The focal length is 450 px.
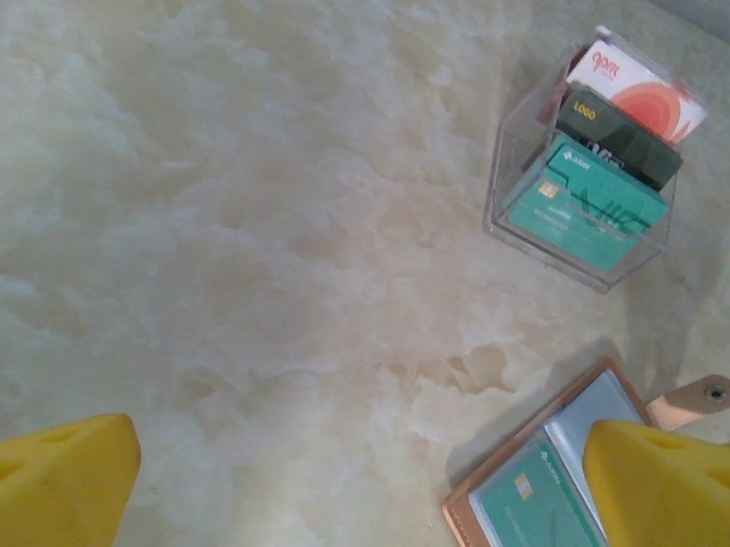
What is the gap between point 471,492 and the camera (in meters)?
0.214

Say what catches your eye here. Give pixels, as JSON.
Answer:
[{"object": "card holder", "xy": [587, 416]}, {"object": "clear box", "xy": [582, 171]}]

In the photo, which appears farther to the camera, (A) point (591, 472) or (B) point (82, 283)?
(B) point (82, 283)

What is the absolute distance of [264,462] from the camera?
190 mm

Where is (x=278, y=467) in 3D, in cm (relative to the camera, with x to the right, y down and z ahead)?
(-3.4, 8.2, 19.1)

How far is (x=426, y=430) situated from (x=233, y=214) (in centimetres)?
14.4

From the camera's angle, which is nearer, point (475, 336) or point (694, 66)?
point (475, 336)

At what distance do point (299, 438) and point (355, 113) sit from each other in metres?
0.189

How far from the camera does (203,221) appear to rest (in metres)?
0.214

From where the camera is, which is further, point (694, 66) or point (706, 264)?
point (694, 66)

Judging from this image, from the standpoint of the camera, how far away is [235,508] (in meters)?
0.180

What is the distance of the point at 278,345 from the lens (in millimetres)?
209

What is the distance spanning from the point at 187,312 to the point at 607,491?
16.8 centimetres

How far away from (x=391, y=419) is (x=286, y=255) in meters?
0.096

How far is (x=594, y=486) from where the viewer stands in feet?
0.298

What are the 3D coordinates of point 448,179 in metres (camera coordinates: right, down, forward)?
(0.058, -0.062, 0.286)

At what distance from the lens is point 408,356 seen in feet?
0.767

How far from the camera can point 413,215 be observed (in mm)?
265
